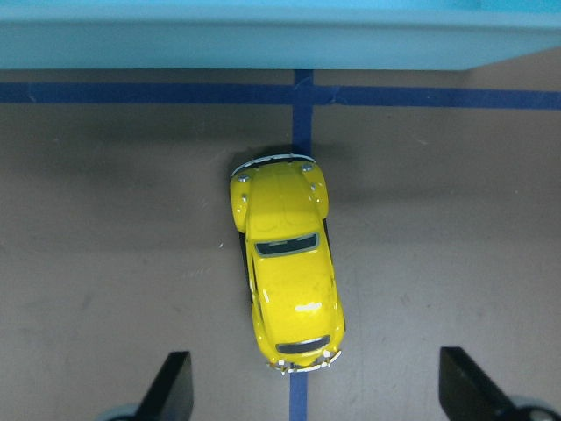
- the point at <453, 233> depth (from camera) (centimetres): 23.2
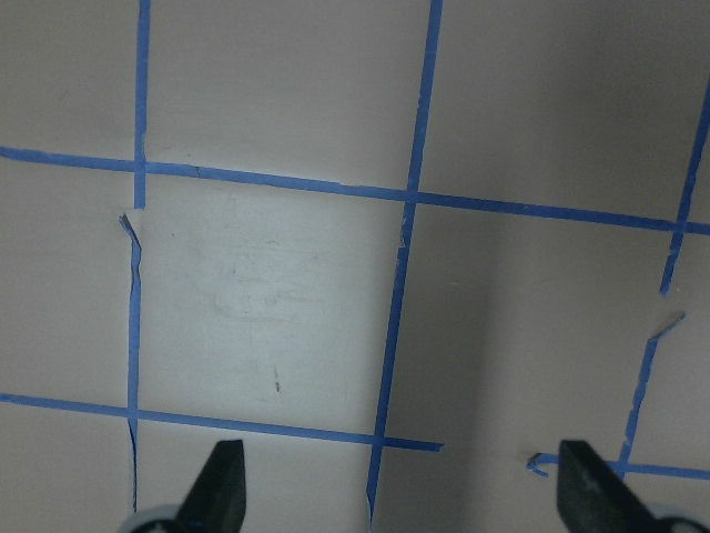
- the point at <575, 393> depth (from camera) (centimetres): 49.3
